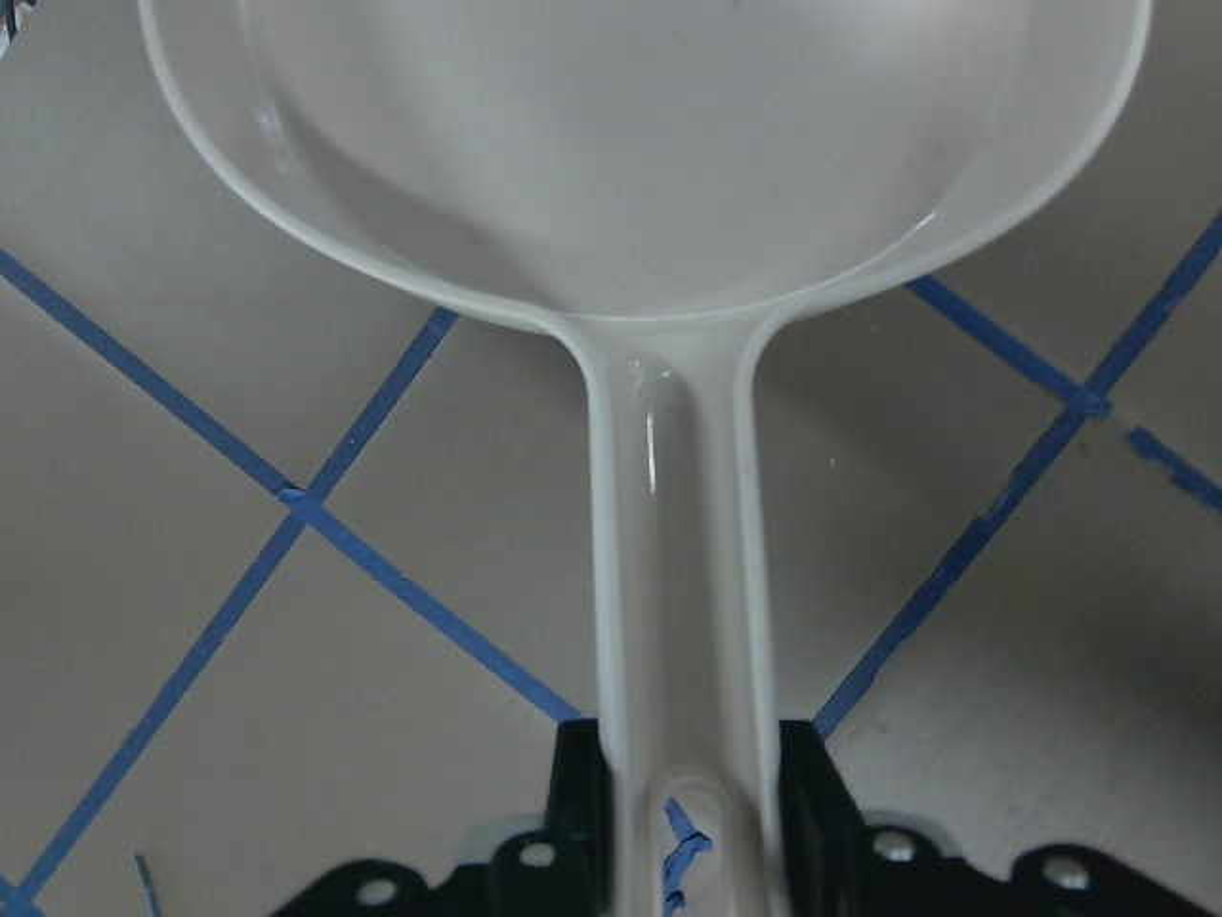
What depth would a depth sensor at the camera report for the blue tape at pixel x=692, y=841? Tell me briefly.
15.2 inches from the camera.
